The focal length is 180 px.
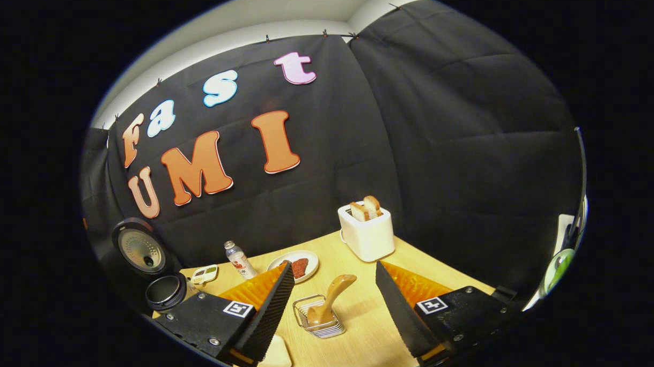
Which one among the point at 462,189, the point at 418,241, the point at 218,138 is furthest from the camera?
the point at 418,241

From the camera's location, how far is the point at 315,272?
1.478 feet

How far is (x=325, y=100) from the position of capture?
0.688 m

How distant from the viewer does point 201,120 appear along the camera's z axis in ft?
1.835

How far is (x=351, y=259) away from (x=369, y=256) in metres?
0.079

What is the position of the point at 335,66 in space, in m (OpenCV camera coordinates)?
(0.035, -0.674, 0.680)

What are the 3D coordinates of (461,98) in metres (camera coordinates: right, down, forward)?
(0.457, -0.340, 0.379)

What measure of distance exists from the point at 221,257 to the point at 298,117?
80.6cm

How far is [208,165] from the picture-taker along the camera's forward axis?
23.34 inches

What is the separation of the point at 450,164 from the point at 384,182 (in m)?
0.340

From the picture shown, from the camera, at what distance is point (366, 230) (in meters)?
0.400

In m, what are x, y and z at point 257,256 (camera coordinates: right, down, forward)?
(-0.303, 0.355, 0.641)

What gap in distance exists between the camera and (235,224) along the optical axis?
644mm

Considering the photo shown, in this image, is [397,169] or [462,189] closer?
[462,189]

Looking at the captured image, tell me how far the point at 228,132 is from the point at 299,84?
1.275ft

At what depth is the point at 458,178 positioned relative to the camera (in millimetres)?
485

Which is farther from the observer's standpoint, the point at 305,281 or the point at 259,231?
the point at 259,231

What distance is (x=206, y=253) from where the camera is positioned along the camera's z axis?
0.610 m

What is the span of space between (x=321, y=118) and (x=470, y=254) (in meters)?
0.909

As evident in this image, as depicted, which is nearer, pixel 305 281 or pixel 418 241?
pixel 305 281

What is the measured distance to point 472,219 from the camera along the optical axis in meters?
0.447

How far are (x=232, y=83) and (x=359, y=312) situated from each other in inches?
40.03

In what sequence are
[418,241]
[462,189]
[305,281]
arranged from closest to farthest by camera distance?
[305,281], [462,189], [418,241]
